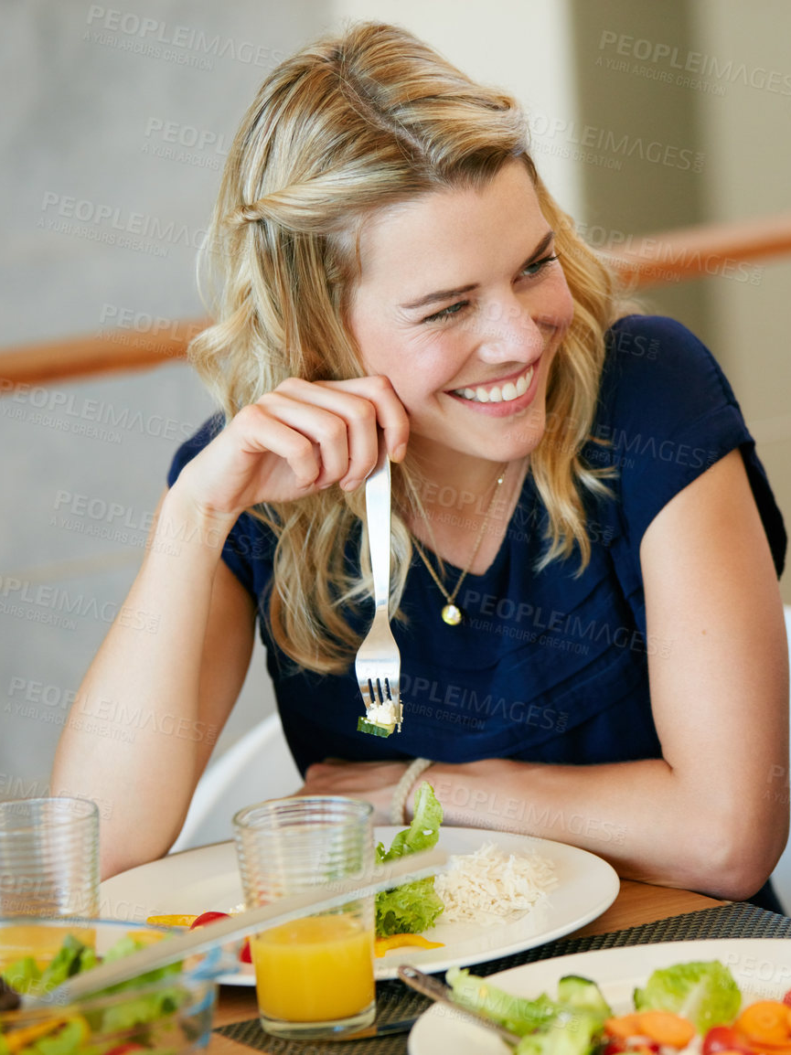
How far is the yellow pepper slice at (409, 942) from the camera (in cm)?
172.6
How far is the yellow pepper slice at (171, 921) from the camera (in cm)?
177.8
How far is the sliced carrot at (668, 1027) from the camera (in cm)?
157.7
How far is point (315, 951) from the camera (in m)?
1.646
